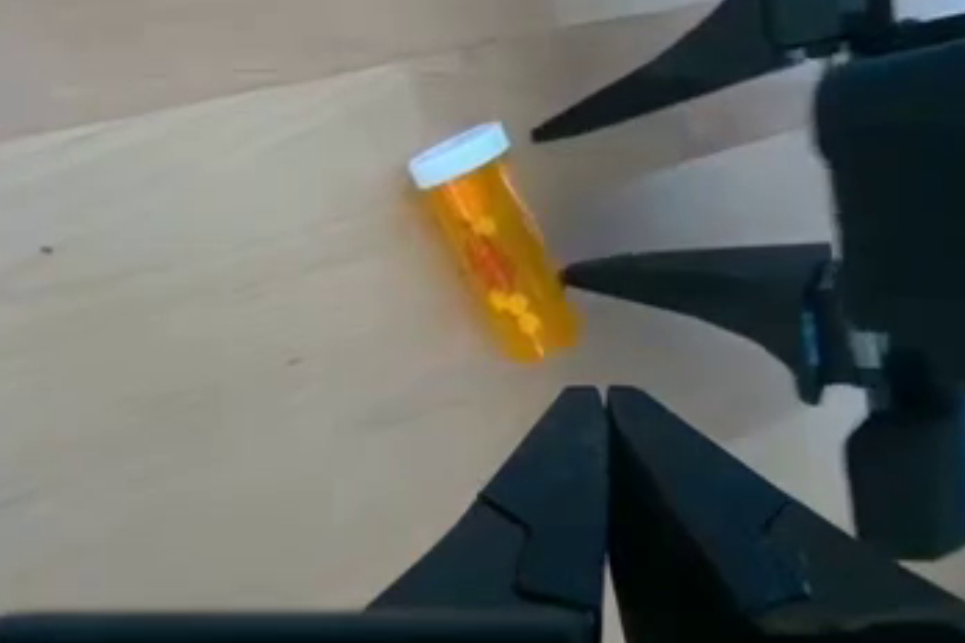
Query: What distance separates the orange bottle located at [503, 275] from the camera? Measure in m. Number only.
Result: 0.247
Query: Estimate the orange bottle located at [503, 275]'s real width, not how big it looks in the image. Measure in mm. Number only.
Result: 25
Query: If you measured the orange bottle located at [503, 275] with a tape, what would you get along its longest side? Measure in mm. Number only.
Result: 66
